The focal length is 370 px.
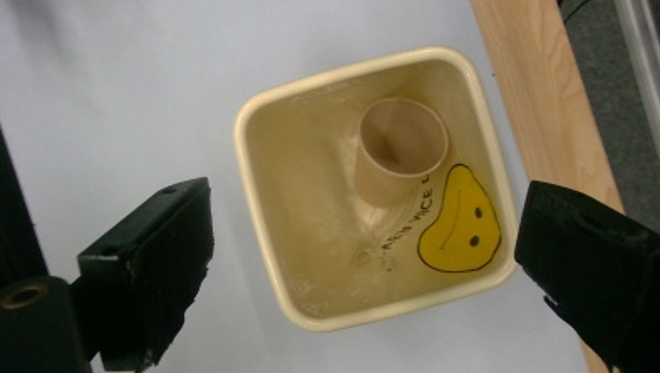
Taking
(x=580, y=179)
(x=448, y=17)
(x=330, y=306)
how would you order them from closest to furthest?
1. (x=330, y=306)
2. (x=448, y=17)
3. (x=580, y=179)

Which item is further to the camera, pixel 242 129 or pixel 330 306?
pixel 330 306

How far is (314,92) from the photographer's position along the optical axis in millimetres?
234

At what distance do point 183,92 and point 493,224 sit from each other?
1.029ft

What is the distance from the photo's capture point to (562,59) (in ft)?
1.275

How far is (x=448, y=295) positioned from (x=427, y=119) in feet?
0.470

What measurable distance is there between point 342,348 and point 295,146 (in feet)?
0.706

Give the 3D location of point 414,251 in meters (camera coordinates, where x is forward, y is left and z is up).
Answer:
(0.288, -0.066, -0.051)

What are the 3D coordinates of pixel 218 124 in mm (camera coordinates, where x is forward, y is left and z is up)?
(372, 114, 64)

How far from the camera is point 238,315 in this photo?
379 mm

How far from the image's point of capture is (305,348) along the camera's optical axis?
381mm

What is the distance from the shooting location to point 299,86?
22.3cm

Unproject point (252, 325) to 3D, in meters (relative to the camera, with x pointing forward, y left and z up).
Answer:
(0.380, 0.081, -0.144)

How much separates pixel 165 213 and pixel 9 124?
0.428 meters

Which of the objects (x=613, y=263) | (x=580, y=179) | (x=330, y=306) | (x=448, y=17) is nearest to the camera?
(x=613, y=263)

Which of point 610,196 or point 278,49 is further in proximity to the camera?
point 610,196

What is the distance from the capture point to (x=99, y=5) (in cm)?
36.6

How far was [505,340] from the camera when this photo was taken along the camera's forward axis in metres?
0.380

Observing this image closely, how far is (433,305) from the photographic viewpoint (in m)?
0.230

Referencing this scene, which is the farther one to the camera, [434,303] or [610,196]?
[610,196]

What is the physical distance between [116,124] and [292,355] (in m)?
0.301

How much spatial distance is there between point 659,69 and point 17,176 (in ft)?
4.434

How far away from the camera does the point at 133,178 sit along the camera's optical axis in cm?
37.3
